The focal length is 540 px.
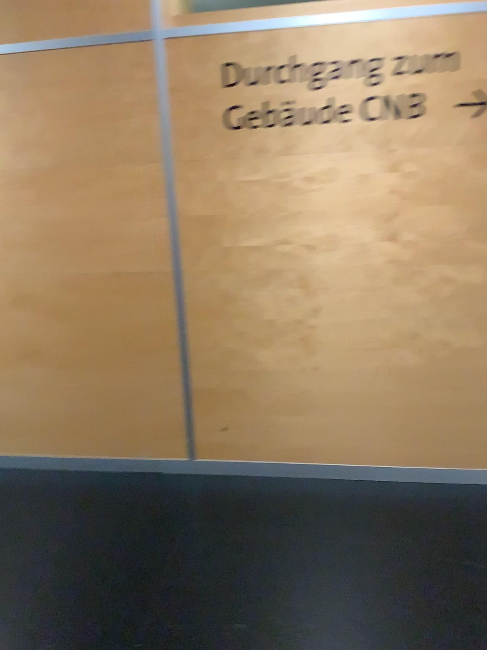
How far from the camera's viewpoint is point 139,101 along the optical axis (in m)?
2.37

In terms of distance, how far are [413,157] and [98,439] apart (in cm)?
206

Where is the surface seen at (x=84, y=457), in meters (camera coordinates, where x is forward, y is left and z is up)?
(2.88, 0.85, -0.74)

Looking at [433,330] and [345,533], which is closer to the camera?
[345,533]

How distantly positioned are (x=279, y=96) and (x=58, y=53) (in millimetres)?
991

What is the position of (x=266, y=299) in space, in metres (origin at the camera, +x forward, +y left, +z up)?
(2.53, -0.11, 0.09)

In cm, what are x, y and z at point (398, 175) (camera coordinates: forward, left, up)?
(231, -67, 61)

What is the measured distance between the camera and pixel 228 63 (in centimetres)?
228

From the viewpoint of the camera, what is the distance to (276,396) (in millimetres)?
2646

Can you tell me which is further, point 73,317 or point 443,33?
point 73,317

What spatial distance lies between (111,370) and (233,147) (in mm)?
1248

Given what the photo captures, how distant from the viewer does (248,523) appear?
93.1 inches

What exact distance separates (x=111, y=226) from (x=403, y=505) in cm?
187

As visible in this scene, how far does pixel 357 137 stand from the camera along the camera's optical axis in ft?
7.53

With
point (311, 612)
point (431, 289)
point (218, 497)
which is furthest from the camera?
point (218, 497)

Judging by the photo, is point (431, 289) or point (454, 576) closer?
point (454, 576)

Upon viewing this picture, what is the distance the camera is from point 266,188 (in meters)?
2.40

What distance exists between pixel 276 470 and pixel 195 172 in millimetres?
1516

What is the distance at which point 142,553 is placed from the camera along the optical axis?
220 centimetres

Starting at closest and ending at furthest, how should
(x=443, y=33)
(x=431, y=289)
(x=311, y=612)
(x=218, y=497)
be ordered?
(x=311, y=612)
(x=443, y=33)
(x=431, y=289)
(x=218, y=497)

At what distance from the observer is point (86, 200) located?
2518 mm

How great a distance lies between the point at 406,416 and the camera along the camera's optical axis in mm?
2584

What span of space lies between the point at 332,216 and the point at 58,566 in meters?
1.86
